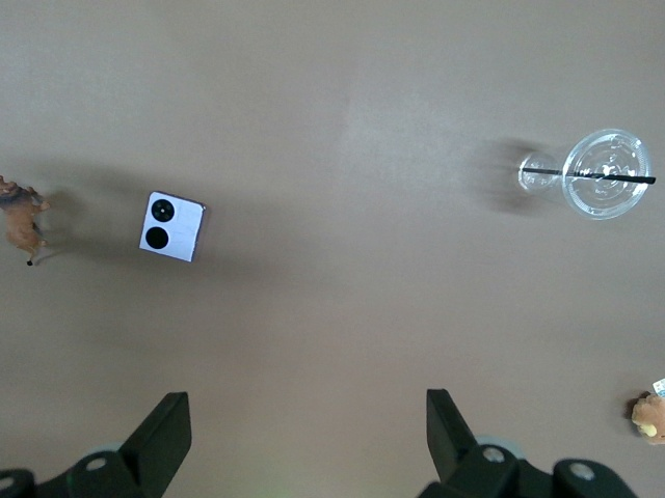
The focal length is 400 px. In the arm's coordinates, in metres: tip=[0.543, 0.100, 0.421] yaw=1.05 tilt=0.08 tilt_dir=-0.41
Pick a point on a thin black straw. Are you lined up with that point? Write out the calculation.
Thin black straw: at (649, 181)
Where the gripper would land: (321, 235)
Error right in the picture ≈ 0.327 m
Error up in the picture ≈ 0.079 m
Picture right, in the arm's axes = (cos(yaw), sin(yaw)) = (cos(1.05), sin(1.05)) = (0.498, 0.867)
Picture up, in the arm's axes = (-sin(yaw), cos(yaw)) = (-0.867, 0.498)
Move = error right × picture right + error up × picture up = 0.327 × (0.498, 0.867) + 0.079 × (-0.867, 0.498) = (0.094, 0.323) m
New position = tip + move = (0.543, 0.100) + (0.094, 0.323) = (0.637, 0.423) m
Distance to move = √(0.094² + 0.323²) = 0.336 m
Lined up (within 0.02 m)? 0.336 ≥ 0.02, so no
